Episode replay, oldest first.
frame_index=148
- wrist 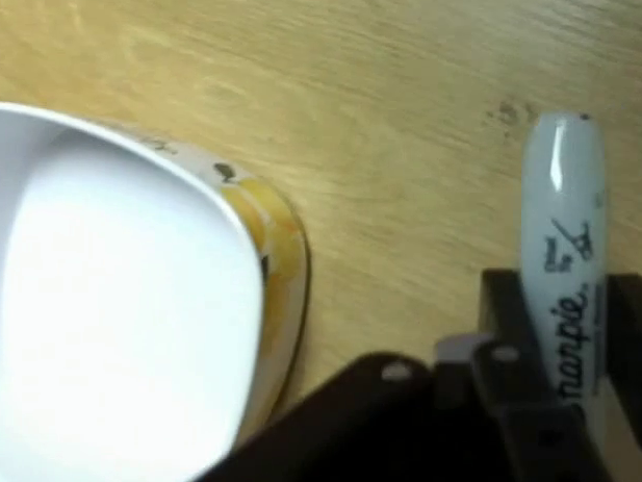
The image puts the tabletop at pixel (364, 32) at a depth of three hundred thirty-two millimetres.
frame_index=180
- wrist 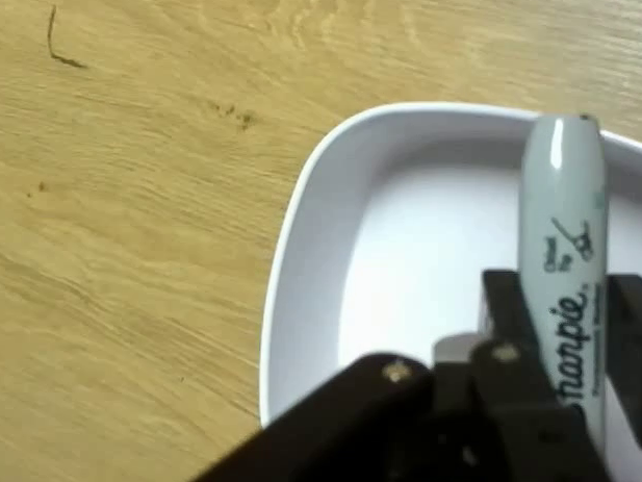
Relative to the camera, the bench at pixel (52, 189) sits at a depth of four hundred thirty-seven millimetres.
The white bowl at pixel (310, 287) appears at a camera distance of three hundred twenty-nine millimetres.
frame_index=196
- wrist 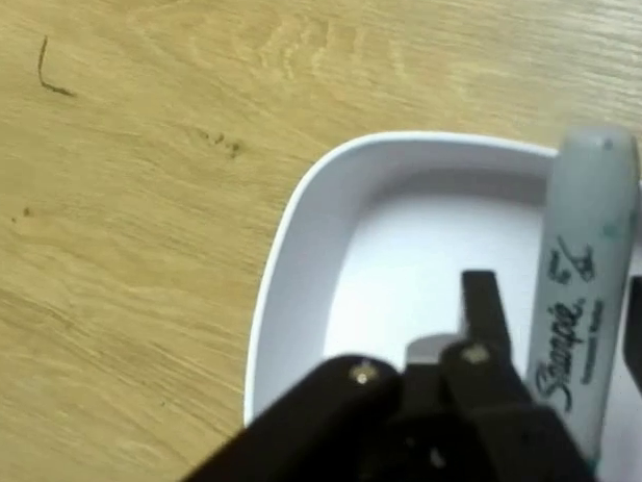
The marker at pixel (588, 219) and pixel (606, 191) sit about seven millimetres from each other.
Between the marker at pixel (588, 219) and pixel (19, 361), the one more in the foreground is the marker at pixel (588, 219).
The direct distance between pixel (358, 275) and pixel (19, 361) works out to two hundred eleven millimetres.
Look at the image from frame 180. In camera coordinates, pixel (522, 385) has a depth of one hundred fifteen millimetres.
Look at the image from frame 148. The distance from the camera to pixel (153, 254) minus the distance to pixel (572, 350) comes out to two hundred thirty-three millimetres.
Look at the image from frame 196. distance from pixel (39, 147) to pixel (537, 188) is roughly two hundred seventy-four millimetres
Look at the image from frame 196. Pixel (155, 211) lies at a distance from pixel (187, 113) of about fifty-three millimetres.
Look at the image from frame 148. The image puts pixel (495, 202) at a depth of three hundred twenty-two millimetres.
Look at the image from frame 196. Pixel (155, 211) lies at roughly four hundred six millimetres from the camera.
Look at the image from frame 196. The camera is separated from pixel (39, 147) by four hundred thirty-eight millimetres.
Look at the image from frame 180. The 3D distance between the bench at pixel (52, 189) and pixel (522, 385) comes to three hundred seventy-one millimetres.
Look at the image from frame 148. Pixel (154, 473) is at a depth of three hundred ninety millimetres.
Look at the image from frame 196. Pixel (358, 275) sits three hundred fifty-four millimetres from the camera.
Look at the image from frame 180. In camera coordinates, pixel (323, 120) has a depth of three hundred sixty-two millimetres.
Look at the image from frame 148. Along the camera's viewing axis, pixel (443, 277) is three hundred thirty-five millimetres out.
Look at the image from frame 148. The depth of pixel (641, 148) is two hundred ninety-seven millimetres.
